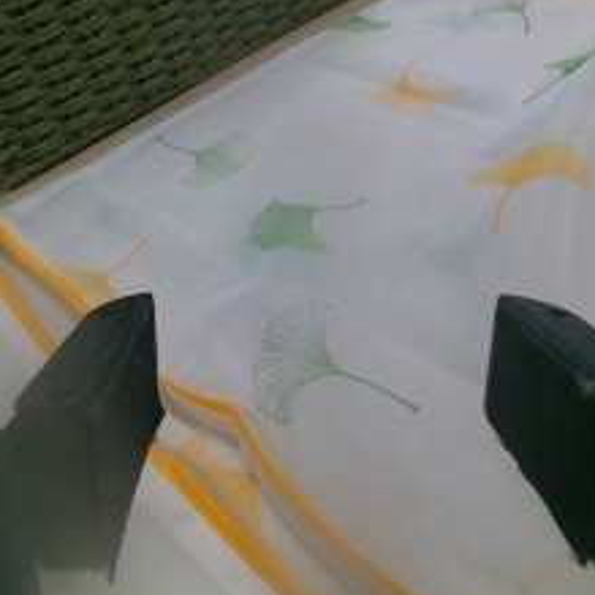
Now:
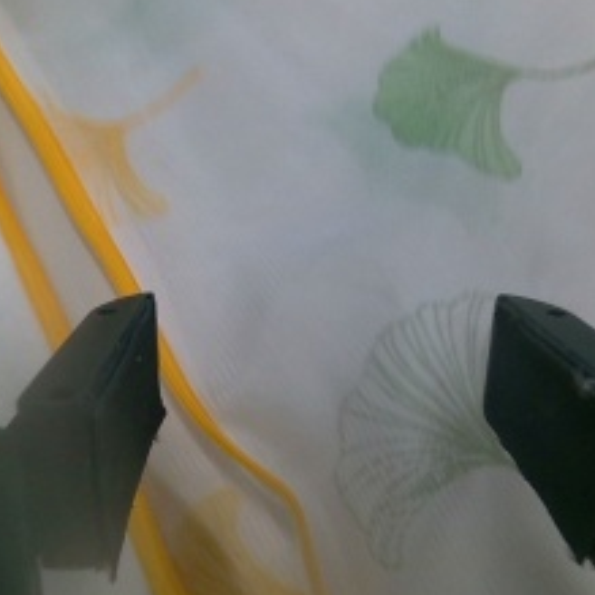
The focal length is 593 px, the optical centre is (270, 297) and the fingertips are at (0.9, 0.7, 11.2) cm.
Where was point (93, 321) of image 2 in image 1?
[90, 323]
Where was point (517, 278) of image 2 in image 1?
[338, 296]
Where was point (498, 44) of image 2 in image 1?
[315, 195]
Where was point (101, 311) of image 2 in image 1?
[98, 312]
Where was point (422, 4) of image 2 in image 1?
[266, 190]
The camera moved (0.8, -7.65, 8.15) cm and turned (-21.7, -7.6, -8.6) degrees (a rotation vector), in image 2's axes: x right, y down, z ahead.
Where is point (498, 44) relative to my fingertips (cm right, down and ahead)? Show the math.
Match in image 1: (315, 195)
Lens distortion: small
Corrected for the turn = (315, 195) rotated by (21.7, 7.6, 8.6) degrees = (446, -54)
Disparity in y = -54 − 44 = -98 px
Pixels from centre = -54 − 297 = -351 px
Depth = (focal length × move down − pixels from centre × move ahead) ÷ disparity = (593 × (-7.65) − (-351) × 8.15) ÷ (-98) = (-4536.45 − (-2860.65)) ÷ (-98) = -1675.8 ÷ (-98) = 17.1 cm
Right of the camera = (x − centre x) × depth ÷ focal length = (498 − 270) × 17.1 ÷ 593 = 6.6 cm
Down from the camera = (y − centre y) × depth ÷ focal length = (44 − 297) × 17.1 ÷ 593 = -7.3 cm
From the fingertips = (right, down, depth) − fingertips = (6.6, -7.3, 17.1) − (0.9, 0.7, 11.2) = (5.7, -8.0, 5.9) cm
Would the fingertips close on that exact spot? no
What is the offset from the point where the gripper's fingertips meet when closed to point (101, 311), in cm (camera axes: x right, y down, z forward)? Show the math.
Match in image 1: (98, 312)
Lens distortion: small
Corrected for the turn = (98, 312) rotated by (21.7, 7.6, 8.6) degrees = (189, 60)
Disparity in y = 60 − 311 = -251 px
Pixels from centre = 60 − 297 = -237 px
Depth = (focal length × move down − pixels from centre × move ahead) ÷ disparity = (593 × (-7.65) − (-237) × 8.15) ÷ (-251) = (-4536.45 − (-1931.55)) ÷ (-251) = -2604.9 ÷ (-251) = 10.4 cm
Right of the camera = (x − centre x) × depth ÷ focal length = (101 − 270) × 10.4 ÷ 593 = -3.0 cm
Down from the camera = (y − centre y) × depth ÷ focal length = (311 − 297) × 10.4 ÷ 593 = 0.2 cm
From the fingertips = (right, down, depth) − fingertips = (-3.0, 0.2, 10.4) − (0.9, 0.7, 11.2) = (-3.9, -0.5, -0.8) cm
Would the fingertips close on that exact spot? maybe
